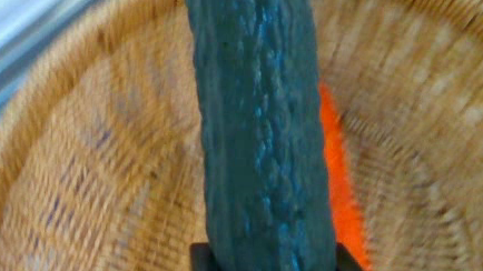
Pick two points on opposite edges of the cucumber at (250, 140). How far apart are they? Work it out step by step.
Actual size ~ 2.8 cm
Edge pixels: (203, 145), (322, 133)
Size in the image = sqrt((322 - 203)**2 + (145 - 133)**2) = 120 px
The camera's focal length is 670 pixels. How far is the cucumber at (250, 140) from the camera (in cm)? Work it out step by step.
Depth = focal length * actual size / size in the image = 670 * 2.8 / 120 = 15.6 cm
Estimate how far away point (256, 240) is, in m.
0.152
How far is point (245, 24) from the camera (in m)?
0.150
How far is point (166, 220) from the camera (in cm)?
34.3
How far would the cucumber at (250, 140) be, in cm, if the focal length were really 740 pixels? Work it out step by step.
Depth = focal length * actual size / size in the image = 740 * 2.8 / 120 = 17.3 cm
